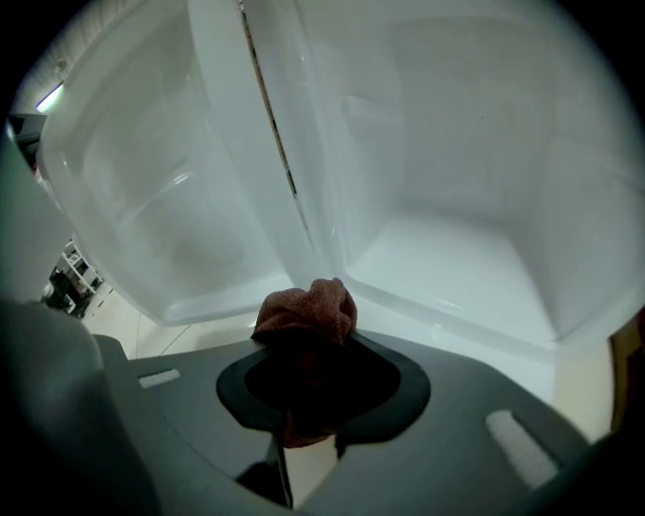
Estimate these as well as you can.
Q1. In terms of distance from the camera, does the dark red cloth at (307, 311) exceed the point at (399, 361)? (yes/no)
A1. Yes

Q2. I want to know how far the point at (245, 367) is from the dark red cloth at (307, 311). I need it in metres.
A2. Approximately 0.04 m

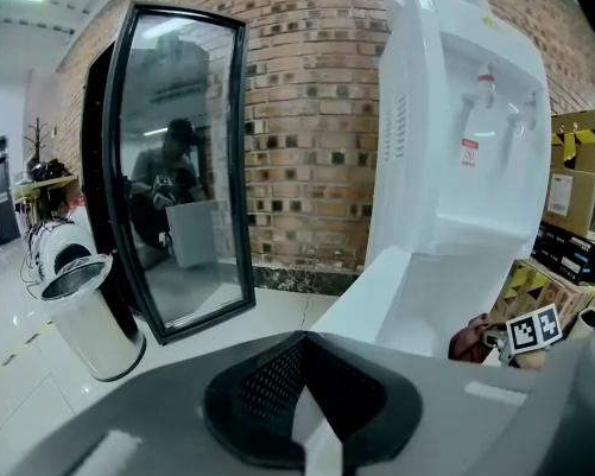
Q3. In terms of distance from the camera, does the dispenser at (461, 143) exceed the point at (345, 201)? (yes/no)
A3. No

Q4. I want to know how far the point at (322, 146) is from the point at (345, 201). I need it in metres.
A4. Approximately 0.21 m

